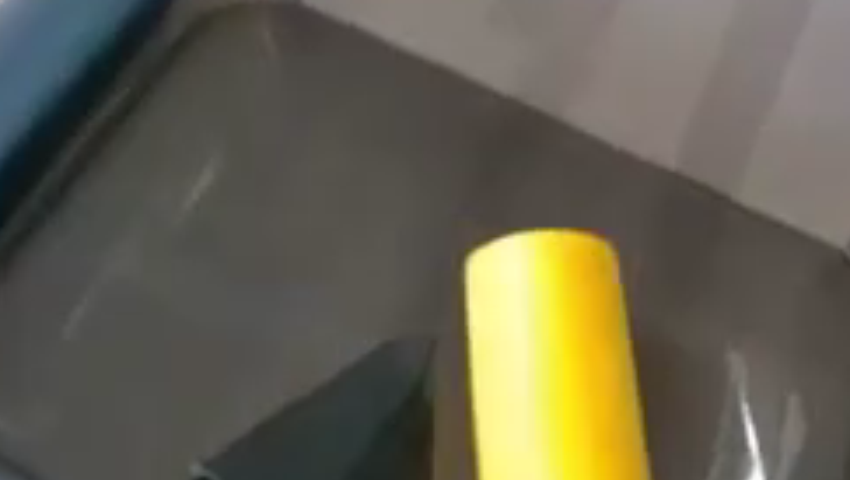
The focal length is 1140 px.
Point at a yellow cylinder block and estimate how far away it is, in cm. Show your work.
Location: (561, 415)
Opposite edges: (469, 421), (643, 405)
Apparent size = √((643 − 469)² + (421 − 405)²) = 175 px
True size ≈ 3.1 cm
Distance = focal length × true size / apparent size = 1140 × 3.1 / 175 = 20.2 cm
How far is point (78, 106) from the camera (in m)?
0.24
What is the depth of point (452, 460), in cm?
21.8
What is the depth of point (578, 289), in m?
0.21
